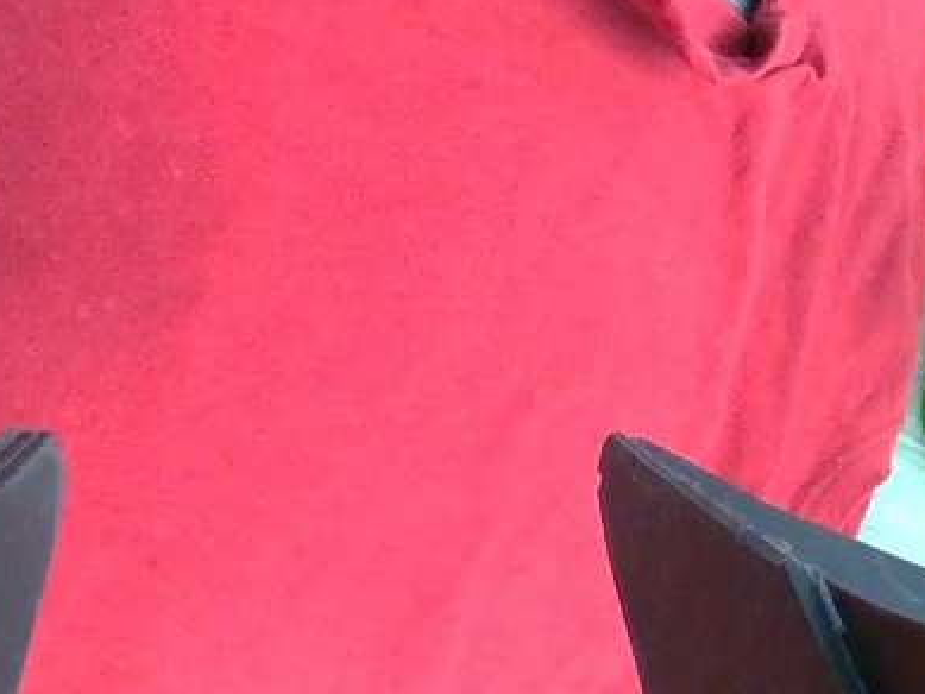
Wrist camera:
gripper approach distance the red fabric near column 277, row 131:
0.11 m
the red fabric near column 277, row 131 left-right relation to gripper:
left
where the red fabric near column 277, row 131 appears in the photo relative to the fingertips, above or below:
above
